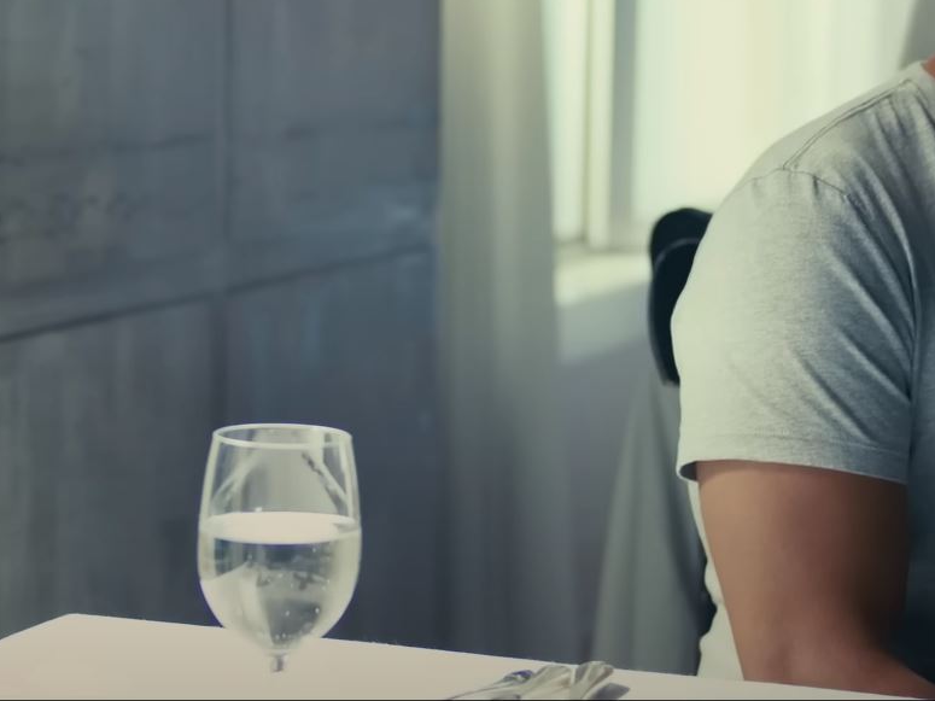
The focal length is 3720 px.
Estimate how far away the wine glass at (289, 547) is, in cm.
181.8
